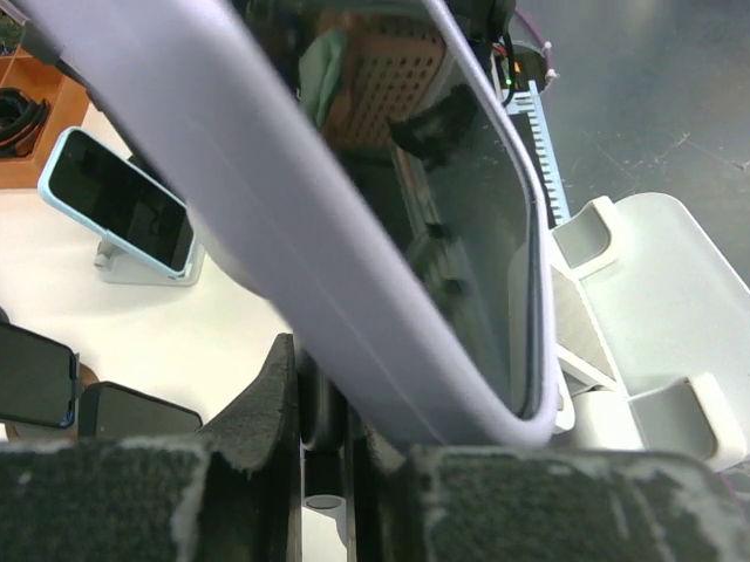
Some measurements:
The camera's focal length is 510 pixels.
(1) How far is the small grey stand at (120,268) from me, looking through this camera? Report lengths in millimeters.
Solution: about 532 mm
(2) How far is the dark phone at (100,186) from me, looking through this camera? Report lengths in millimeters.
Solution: about 426 mm
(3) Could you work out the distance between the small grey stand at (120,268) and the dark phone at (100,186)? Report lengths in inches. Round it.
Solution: about 5 in
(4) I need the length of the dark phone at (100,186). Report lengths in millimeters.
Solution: about 140 mm
